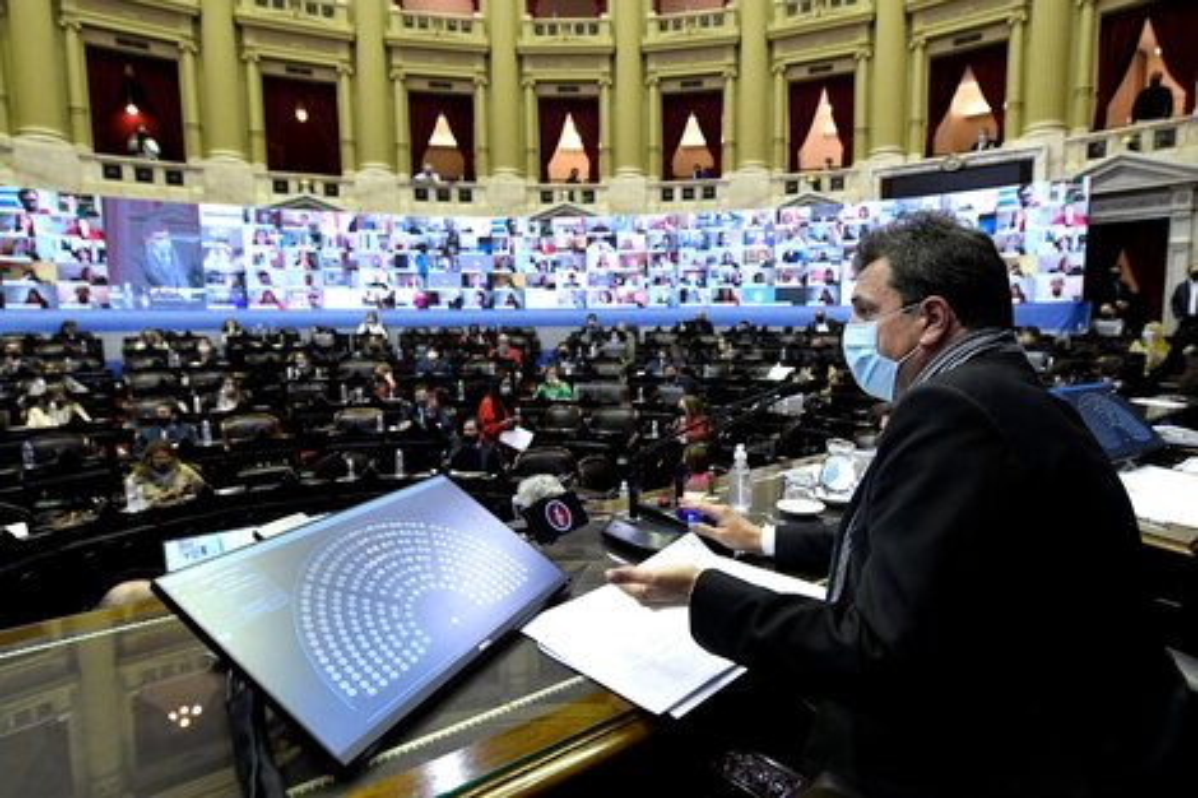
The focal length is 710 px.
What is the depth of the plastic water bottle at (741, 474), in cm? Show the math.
Edge pixels: (740, 443), (740, 512)
True size ≈ 23.0 cm
Apparent size = 512 - 443 = 69 px
Distance from the camera = focal length * true size / apparent size = 710 * 23.0 / 69 = 236.7 cm
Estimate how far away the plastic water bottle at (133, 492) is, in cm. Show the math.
Edge pixels: (133, 472), (135, 512)
True size ≈ 26.1 cm
Apparent size = sqrt((135 - 133)^2 + (512 - 472)^2) = 40 px
Distance from the camera = focal length * true size / apparent size = 710 * 26.1 / 40 = 463.3 cm
